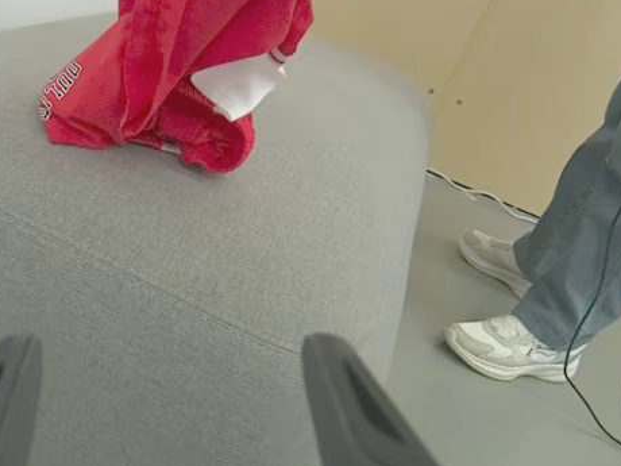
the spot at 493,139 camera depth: 69.7 in
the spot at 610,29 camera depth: 64.2 in
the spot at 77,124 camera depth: 19.0 in
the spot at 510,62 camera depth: 66.7 in
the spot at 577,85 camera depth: 66.4 in
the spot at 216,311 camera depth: 17.2 in
